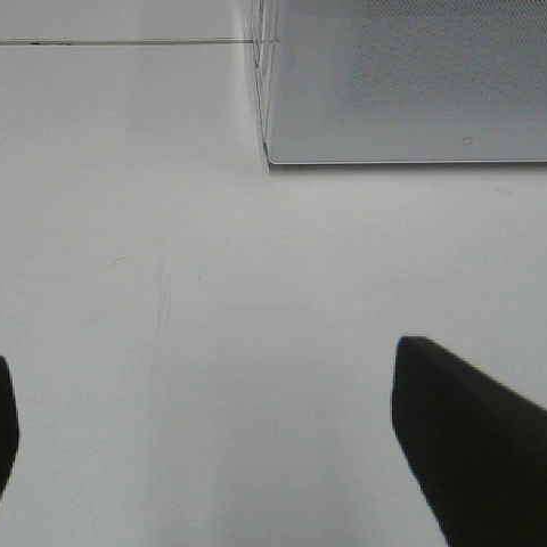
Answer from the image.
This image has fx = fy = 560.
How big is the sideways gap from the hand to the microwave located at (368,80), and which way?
right 141 mm
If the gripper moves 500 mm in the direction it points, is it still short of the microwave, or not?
no
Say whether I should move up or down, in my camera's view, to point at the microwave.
up
